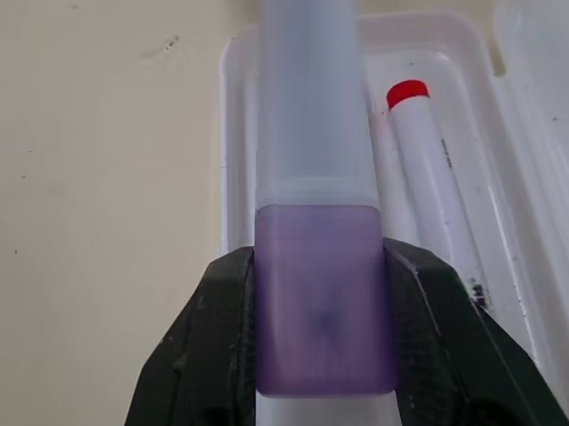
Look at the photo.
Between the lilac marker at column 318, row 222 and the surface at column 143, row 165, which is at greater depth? The surface at column 143, row 165
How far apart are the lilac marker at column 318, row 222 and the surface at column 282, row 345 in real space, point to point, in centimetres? Around 2.5 centimetres
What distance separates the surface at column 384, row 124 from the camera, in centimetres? Around 16.5 centimetres
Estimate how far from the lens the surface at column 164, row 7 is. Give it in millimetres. Around 196 millimetres
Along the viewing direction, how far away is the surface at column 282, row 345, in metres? Around 0.084 metres
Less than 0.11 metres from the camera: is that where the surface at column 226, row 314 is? Yes
